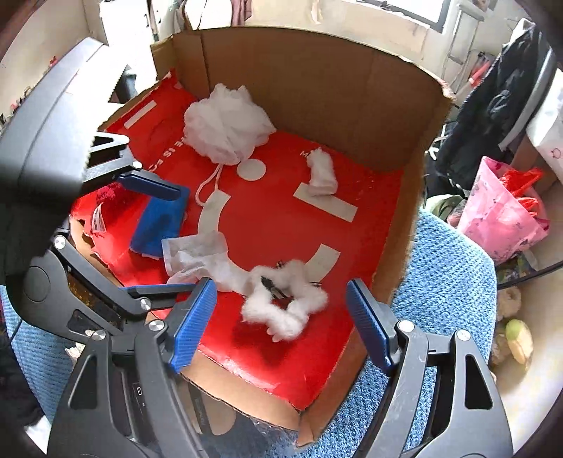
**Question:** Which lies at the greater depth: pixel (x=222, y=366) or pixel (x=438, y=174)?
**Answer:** pixel (x=438, y=174)

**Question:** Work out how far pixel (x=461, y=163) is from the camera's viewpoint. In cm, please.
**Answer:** approx. 62.3 cm

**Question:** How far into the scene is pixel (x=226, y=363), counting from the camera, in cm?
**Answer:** approx. 13.9 cm

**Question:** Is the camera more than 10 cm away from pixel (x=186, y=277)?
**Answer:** yes

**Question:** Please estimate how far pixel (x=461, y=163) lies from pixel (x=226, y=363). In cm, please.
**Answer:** approx. 98.1 cm

